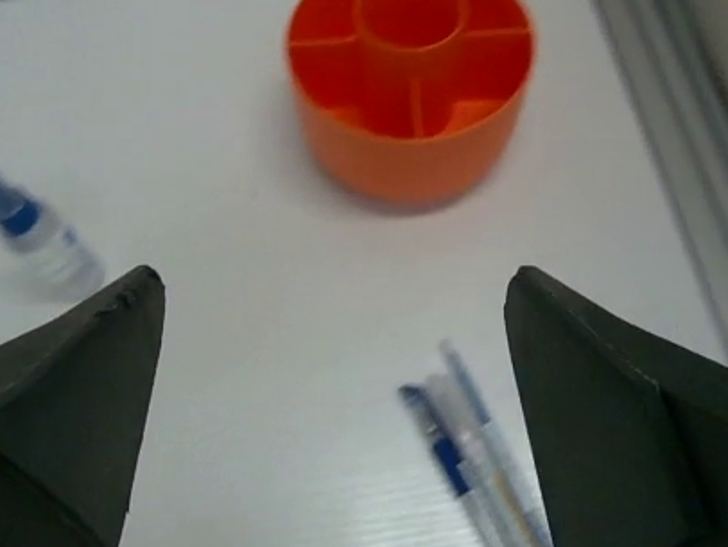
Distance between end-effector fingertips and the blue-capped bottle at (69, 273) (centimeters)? 31.3 cm
